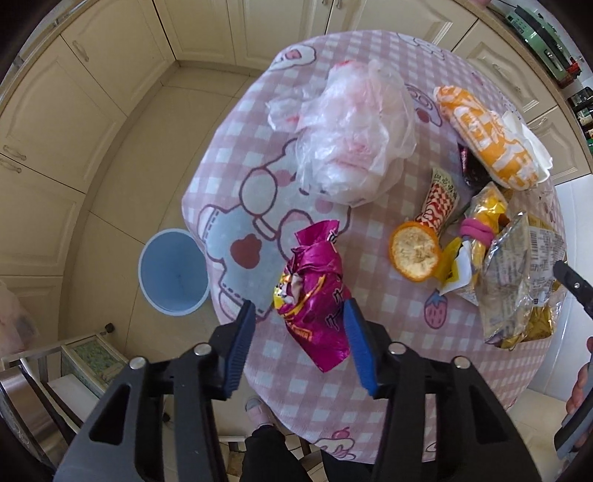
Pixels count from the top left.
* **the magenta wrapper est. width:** 4.3 cm
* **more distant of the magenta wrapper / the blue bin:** the blue bin
